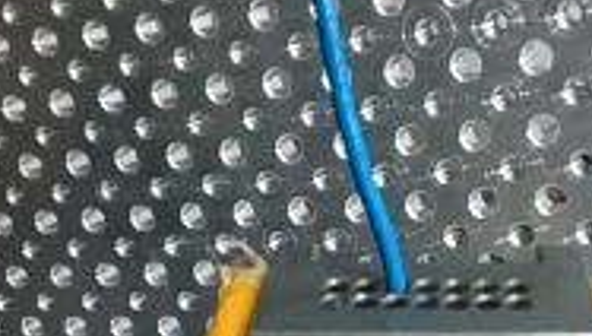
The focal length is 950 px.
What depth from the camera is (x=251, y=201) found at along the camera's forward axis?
0.306 metres

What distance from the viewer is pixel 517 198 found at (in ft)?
0.870

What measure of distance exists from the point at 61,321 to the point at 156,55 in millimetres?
112

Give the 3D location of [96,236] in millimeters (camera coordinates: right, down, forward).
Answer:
(-68, 24, 338)

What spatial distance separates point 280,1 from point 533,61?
0.249 ft

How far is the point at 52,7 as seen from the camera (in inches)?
12.53

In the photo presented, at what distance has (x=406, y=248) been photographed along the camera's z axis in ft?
0.941

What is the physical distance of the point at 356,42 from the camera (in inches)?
10.88

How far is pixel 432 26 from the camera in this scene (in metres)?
0.264

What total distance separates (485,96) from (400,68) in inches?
1.04

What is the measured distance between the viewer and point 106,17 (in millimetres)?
310

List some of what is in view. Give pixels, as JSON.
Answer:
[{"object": "connector", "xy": [419, 312]}]

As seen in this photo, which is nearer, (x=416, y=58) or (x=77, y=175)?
(x=416, y=58)

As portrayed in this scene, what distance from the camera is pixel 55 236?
13.62 inches

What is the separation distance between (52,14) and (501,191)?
15.4 cm

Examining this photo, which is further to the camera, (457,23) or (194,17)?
(194,17)

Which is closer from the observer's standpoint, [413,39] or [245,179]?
[413,39]

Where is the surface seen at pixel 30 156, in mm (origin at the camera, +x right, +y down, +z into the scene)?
(-90, -3, 344)
